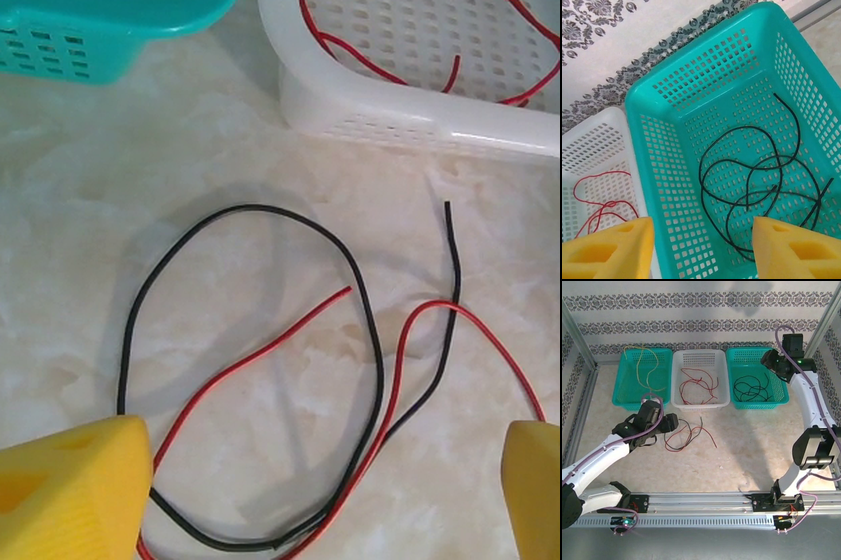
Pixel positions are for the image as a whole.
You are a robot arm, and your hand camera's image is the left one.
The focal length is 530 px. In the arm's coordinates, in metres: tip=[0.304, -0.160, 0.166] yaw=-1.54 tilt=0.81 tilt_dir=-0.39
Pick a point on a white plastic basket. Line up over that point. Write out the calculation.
White plastic basket: pixel (440, 128)
Going straight down, the gripper lands at: (189, 418)
Gap right in the picture: about 0.061 m
Gap up in the picture: about 0.099 m
Picture right, in the arm's axes = (cos(yaw), sin(yaw)) = (cos(-1.54), sin(-1.54)) = (0.031, -1.000)
Picture up, in the arm's axes = (-sin(yaw), cos(yaw)) = (1.000, 0.031)
Move = gap right * picture right + gap up * picture up = 0.061 * (0.031, -1.000) + 0.099 * (1.000, 0.031) = (0.101, -0.058) m
New position = tip + move = (0.304, -0.160) + (0.101, -0.058) = (0.405, -0.218) m
Length of the move = sqrt(0.101^2 + (-0.058)^2) = 0.116 m
Lined up before the move (within 0.02 m)? 0.116 >= 0.02, so no
